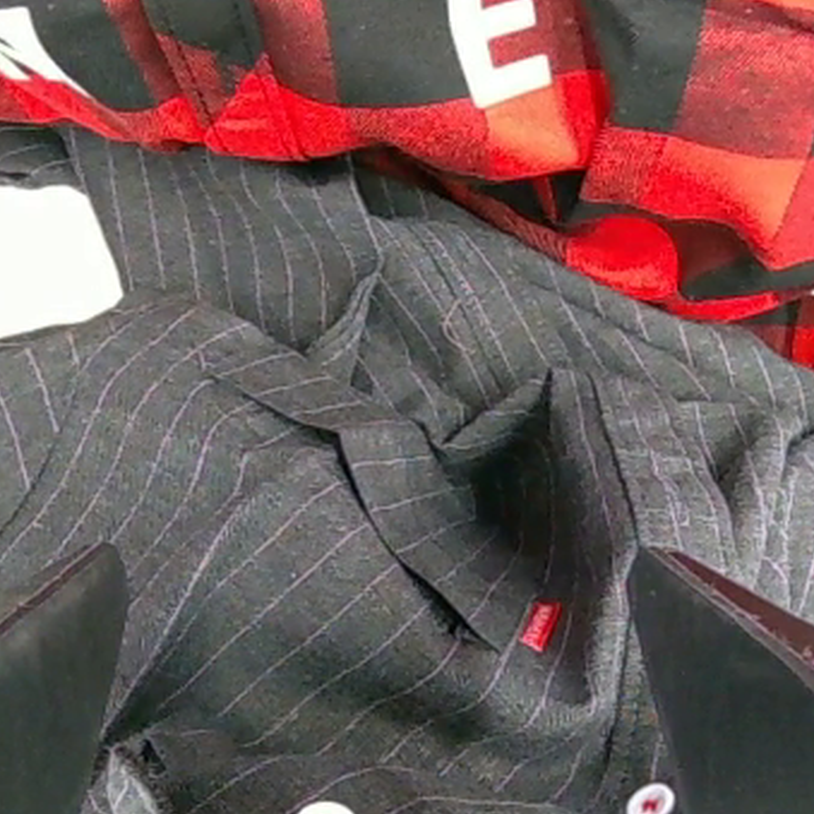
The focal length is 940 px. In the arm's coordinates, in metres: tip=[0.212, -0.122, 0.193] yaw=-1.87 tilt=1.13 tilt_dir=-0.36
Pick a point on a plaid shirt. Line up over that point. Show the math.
Plaid shirt: at (647, 66)
Going straight down, the gripper lands at: (344, 614)
Offset right in the image ~ 0.069 m
Offset up in the image ~ 0.132 m
Image right, in the arm's axes = (cos(yaw), sin(yaw)) = (cos(-1.87), sin(-1.87)) = (-0.295, -0.956)
Image up, in the arm's axes = (-sin(yaw), cos(yaw)) = (0.956, -0.295)
Move = offset right * image right + offset up * image up = 0.069 * (-0.295, -0.956) + 0.132 * (0.956, -0.295) = (0.106, -0.105) m
Goal = tip + move = (0.212, -0.122) + (0.106, -0.105) = (0.318, -0.227) m
Length of the move = sqrt(0.106**2 + (-0.105)**2) = 0.149 m
Lined up before moving (within 0.02 m)? 0.149 >= 0.02, so no
